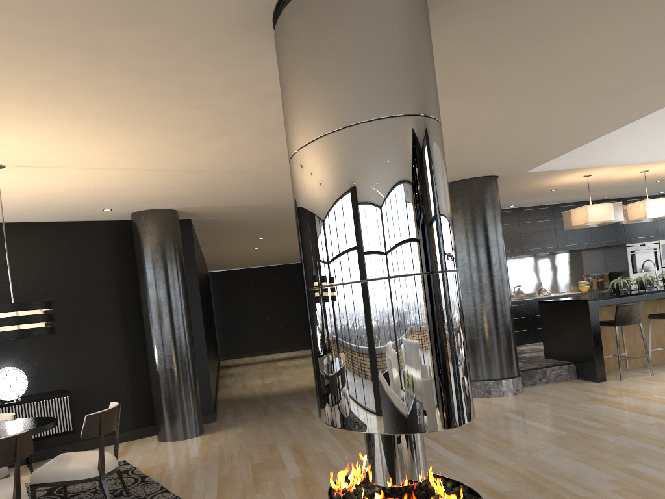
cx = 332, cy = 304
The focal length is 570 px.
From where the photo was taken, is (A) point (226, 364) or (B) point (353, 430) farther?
(A) point (226, 364)

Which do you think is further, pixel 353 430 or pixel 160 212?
pixel 160 212

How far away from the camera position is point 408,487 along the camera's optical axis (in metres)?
2.35

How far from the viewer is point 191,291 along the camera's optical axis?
761cm

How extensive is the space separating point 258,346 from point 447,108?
14148mm

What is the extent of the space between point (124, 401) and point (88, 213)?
231cm

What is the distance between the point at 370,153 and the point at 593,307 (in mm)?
6059

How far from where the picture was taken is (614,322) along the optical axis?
736cm

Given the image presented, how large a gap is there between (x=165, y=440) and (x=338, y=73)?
556 cm

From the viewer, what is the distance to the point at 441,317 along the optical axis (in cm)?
216

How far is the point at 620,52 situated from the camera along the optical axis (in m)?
3.54

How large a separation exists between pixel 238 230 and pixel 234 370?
573cm

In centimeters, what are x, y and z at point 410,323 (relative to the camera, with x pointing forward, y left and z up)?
(214, -29, -7)

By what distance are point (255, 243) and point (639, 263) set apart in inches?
293

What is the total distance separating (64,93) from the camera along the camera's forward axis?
317 cm

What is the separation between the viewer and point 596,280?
11367mm

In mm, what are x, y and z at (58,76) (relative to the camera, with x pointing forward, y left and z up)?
(2954, 1414, 1175)

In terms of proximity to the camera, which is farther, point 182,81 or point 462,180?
point 462,180

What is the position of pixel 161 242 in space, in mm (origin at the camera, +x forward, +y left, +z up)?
(6735, 2010, 726)

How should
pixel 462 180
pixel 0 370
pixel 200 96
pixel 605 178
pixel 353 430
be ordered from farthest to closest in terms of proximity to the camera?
pixel 605 178 → pixel 462 180 → pixel 0 370 → pixel 200 96 → pixel 353 430

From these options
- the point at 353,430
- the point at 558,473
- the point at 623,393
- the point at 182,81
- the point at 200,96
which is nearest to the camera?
the point at 353,430

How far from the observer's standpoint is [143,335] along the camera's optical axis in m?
7.23

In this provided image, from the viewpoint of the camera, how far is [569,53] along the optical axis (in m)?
3.45
